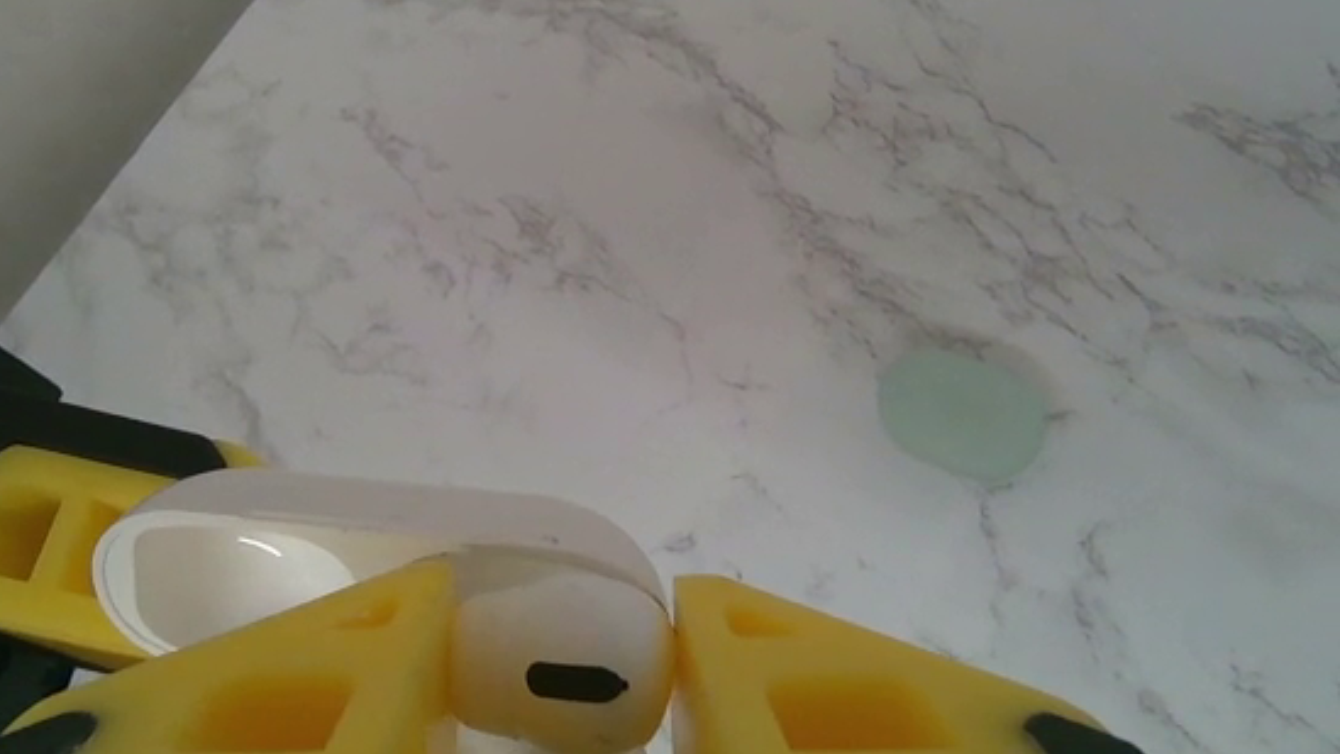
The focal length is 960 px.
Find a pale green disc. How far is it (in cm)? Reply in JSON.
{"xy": [958, 411], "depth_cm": 37.8}
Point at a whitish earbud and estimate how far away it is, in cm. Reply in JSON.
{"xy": [562, 657], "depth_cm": 8.6}
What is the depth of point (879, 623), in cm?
35.6
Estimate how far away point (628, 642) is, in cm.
8.6
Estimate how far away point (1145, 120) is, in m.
0.40
